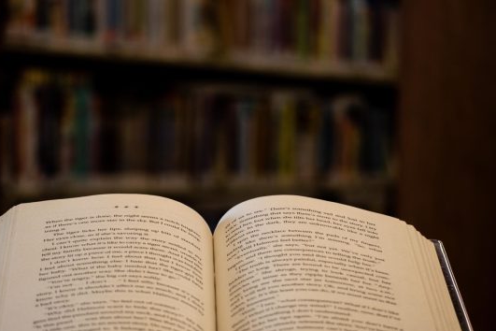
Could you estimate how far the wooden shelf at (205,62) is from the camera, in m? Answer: 2.044
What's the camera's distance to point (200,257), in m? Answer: 1.092
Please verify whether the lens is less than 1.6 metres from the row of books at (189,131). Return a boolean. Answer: false
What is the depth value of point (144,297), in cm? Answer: 102.5
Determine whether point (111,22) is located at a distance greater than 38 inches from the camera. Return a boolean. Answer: true
